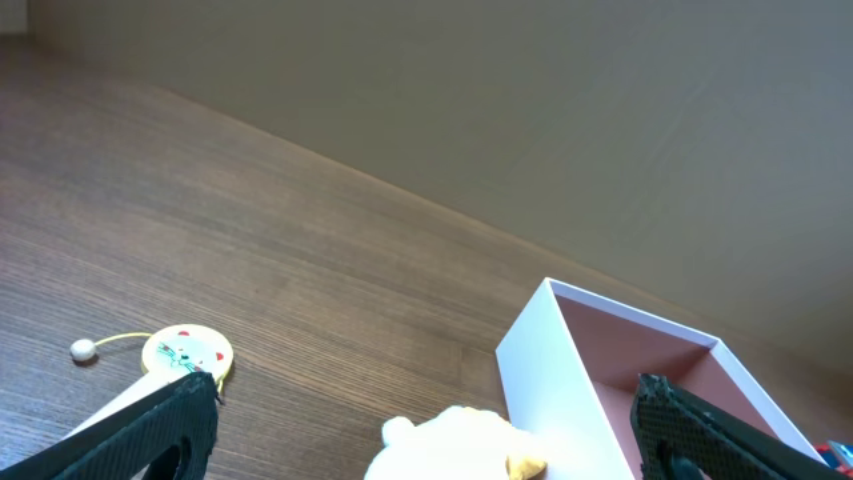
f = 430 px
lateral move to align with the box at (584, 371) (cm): right: 9.9
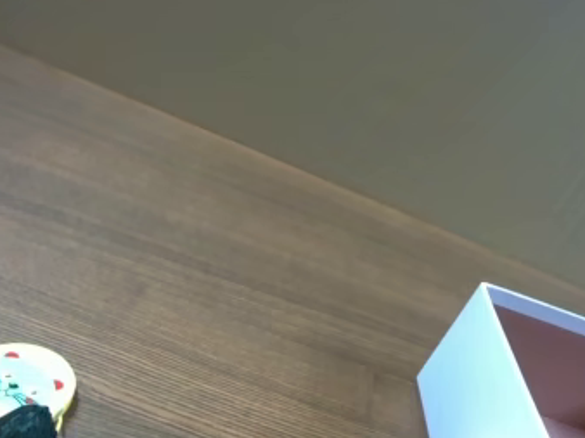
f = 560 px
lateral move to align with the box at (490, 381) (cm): right: 8.9
